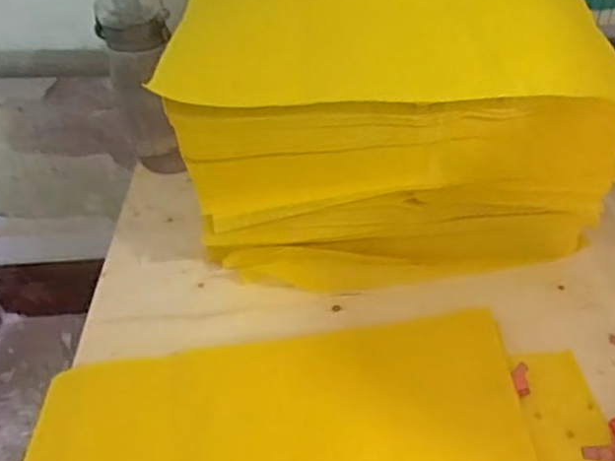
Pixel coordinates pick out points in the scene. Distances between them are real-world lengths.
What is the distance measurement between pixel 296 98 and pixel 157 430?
10.44 inches

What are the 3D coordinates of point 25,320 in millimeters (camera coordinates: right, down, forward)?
(-467, 155, 1133)

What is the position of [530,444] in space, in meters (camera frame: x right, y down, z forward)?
(0.166, 0.160, 0.419)

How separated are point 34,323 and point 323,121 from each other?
0.849m

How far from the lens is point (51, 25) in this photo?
799 mm

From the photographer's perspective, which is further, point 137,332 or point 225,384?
point 137,332

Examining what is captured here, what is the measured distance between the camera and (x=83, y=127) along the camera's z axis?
2.988 ft

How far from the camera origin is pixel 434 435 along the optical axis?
1.399 feet

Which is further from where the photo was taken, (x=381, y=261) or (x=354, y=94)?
(x=381, y=261)

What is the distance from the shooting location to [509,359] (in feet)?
1.582

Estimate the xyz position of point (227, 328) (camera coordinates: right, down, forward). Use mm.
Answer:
(-68, 88, 557)

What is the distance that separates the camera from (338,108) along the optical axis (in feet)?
1.479

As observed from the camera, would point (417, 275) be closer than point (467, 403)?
No

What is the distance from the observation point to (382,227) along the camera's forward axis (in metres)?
0.546

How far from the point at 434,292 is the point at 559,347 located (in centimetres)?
12.7

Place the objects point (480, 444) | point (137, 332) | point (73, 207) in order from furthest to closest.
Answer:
point (73, 207) > point (137, 332) > point (480, 444)

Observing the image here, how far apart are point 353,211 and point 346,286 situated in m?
0.081

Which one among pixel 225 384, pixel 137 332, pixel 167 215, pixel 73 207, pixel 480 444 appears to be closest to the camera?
pixel 480 444

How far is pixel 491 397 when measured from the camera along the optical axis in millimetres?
440

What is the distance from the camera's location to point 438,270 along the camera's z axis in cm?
57.2

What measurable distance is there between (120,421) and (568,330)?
1.224 ft

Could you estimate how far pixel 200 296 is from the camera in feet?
1.928

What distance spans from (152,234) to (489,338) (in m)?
0.362
